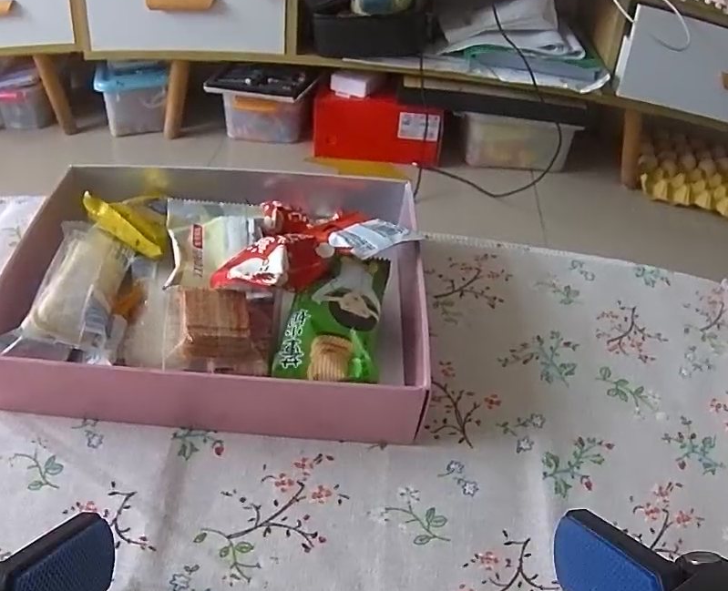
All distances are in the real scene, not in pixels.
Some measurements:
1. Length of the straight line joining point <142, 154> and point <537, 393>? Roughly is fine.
39 inches
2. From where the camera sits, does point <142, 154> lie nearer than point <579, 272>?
Nope
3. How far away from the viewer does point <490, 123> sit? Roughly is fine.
45 inches
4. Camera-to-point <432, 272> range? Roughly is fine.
18 inches
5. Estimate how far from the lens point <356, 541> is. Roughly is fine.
12 inches
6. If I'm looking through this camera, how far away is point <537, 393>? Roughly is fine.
15 inches
